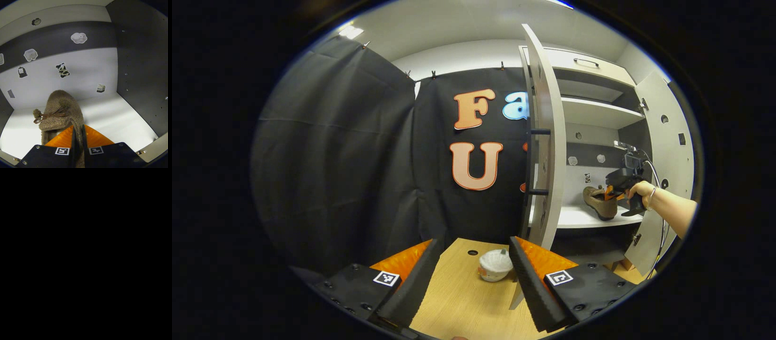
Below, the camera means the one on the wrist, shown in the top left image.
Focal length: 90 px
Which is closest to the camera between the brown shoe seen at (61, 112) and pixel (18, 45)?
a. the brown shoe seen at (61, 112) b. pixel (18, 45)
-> a
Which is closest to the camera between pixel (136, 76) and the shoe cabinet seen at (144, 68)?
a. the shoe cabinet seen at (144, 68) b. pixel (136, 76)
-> a
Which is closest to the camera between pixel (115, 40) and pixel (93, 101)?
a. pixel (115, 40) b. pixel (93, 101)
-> a
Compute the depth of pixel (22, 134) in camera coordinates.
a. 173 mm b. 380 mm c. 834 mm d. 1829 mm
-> a
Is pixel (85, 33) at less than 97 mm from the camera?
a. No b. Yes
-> a
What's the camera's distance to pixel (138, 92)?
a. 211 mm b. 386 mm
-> a
